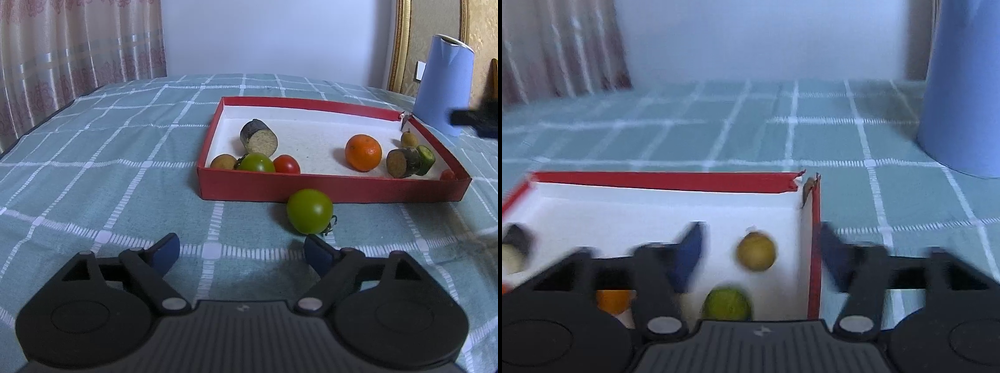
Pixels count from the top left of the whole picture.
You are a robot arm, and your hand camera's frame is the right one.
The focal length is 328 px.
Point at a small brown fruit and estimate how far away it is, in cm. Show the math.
Location: (757, 251)
Opposite edges: (741, 267), (771, 238)
Size in pixels = sqrt((771 - 741)**2 + (267 - 238)**2) = 42 px
True size ~ 3.0 cm
Depth = focal length * true size / size in pixels = 328 * 3.0 / 42 = 23.4 cm
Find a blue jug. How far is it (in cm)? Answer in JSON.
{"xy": [984, 70], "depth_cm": 26.1}
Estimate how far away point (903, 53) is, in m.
0.889
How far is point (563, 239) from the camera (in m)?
0.264
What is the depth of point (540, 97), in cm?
96.1
